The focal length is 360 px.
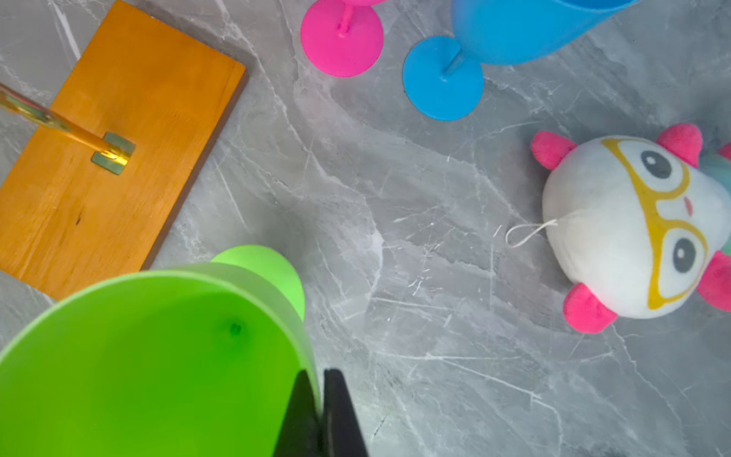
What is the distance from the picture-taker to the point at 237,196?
0.954 ft

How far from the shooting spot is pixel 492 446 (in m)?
0.327

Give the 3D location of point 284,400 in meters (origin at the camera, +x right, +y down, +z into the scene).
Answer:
(-0.030, 0.057, 0.136)

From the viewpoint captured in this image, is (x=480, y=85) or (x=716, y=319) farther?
(x=716, y=319)

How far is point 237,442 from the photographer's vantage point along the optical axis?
0.135m

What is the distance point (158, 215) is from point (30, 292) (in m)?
0.117

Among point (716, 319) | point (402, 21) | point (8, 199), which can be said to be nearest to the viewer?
point (8, 199)

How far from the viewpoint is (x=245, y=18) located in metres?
0.295

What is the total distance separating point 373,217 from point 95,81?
9.67 inches

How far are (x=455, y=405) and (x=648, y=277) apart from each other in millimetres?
162

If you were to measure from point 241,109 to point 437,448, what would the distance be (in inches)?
11.88

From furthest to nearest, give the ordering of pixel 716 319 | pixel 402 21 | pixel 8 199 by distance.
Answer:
pixel 716 319 → pixel 402 21 → pixel 8 199

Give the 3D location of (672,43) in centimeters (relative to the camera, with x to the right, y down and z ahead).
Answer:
(29.4, -17.1, 37.5)

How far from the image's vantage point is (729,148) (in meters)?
0.327

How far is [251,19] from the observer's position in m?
0.296

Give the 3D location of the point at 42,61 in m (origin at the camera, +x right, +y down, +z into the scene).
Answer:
(-0.273, -0.131, 0.262)

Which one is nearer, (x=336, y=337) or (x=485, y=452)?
(x=336, y=337)

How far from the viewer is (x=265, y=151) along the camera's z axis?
0.296 meters

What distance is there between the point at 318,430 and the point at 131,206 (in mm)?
250

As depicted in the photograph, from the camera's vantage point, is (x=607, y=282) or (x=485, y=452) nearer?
(x=607, y=282)

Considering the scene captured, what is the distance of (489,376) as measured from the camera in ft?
1.076

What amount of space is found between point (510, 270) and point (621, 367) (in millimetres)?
116

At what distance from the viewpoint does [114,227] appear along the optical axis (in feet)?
0.831
